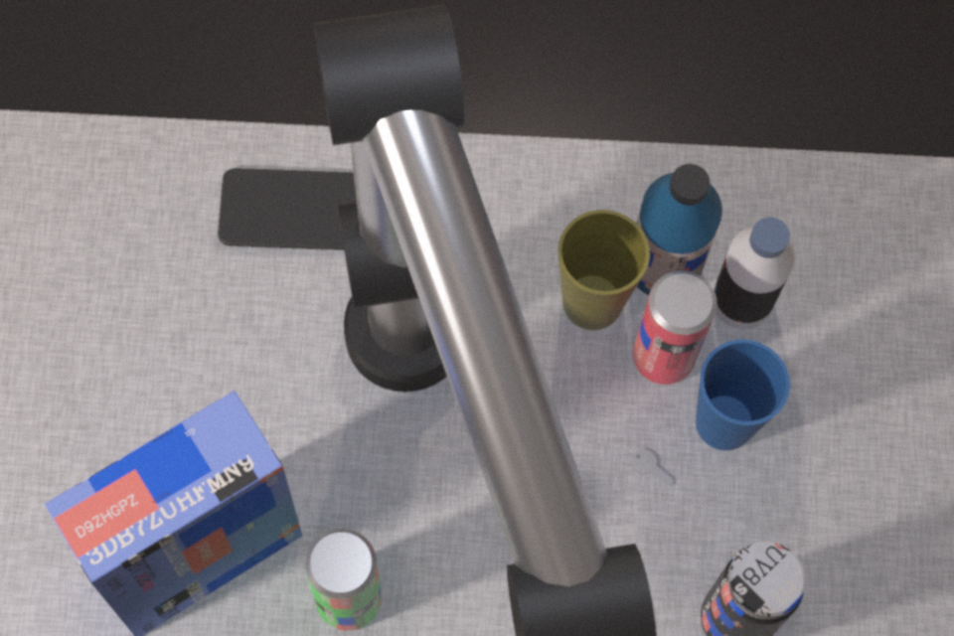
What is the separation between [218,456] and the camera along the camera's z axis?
131.3 cm

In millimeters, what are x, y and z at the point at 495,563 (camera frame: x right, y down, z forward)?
(15, 199, 1507)

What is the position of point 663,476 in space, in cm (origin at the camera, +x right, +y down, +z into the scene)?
(15.4, 13.1, 153.3)

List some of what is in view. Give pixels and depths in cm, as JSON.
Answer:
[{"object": "box", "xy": [179, 515], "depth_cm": 129.8}, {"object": "bottle", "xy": [679, 223], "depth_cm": 146.2}]

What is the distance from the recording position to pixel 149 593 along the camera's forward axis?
1390 mm

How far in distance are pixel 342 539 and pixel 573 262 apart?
32.9 centimetres

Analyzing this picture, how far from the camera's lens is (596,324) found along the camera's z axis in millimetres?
1559

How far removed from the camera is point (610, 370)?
156.7 cm

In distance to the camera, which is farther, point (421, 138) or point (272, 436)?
point (272, 436)

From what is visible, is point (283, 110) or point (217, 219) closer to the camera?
point (217, 219)

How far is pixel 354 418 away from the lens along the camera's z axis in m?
1.547

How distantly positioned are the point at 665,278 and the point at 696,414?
141mm

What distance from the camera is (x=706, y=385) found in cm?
150.6

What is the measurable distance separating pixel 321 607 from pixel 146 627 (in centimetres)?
14.8

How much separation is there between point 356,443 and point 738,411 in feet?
1.049

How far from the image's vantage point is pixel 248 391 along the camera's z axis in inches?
61.17

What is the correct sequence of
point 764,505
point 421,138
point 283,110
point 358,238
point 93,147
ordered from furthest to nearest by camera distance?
1. point 283,110
2. point 93,147
3. point 764,505
4. point 358,238
5. point 421,138

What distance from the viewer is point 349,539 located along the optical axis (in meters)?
1.375
